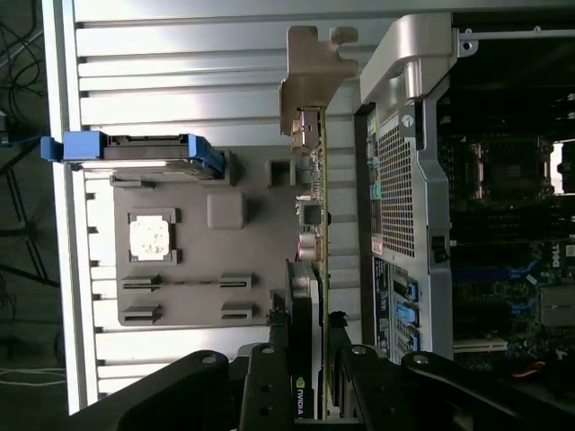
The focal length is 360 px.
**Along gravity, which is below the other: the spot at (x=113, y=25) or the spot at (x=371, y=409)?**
spot at (x=113, y=25)

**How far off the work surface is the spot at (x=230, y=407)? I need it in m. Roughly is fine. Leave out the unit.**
0.32

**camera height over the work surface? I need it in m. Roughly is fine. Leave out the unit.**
0.42

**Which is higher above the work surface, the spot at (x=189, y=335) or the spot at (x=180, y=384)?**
spot at (x=180, y=384)

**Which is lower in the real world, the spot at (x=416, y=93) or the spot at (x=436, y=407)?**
spot at (x=416, y=93)

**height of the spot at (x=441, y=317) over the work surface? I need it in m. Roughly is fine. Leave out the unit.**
0.16

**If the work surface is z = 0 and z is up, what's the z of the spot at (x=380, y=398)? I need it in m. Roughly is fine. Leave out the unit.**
0.34

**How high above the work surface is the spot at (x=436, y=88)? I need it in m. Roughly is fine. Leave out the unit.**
0.15

